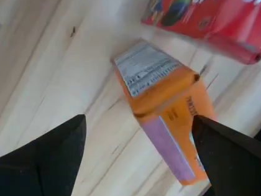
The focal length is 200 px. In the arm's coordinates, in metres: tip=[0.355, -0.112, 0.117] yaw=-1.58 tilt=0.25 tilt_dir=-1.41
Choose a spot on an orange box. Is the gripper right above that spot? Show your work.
Orange box: pixel (169, 110)
Where the gripper would land: (141, 123)
Offset right in the image ≈ 0.013 m
Offset up in the image ≈ 0.008 m
Image right, in the arm's axes = (cos(yaw), sin(yaw)) = (cos(-1.58), sin(-1.58)) = (-0.009, -1.000)
Image up, in the arm's axes = (-sin(yaw), cos(yaw)) = (1.000, -0.009)
Move = offset right × image right + offset up × image up = 0.013 × (-0.009, -1.000) + 0.008 × (1.000, -0.009) = (0.008, -0.013) m
Goal = tip + move = (0.355, -0.112) + (0.008, -0.013) = (0.363, -0.125) m
Length of the move = √(0.008² + (-0.013)²) = 0.015 m
Lined up (within 0.02 m)? 0.015 < 0.02, so yes
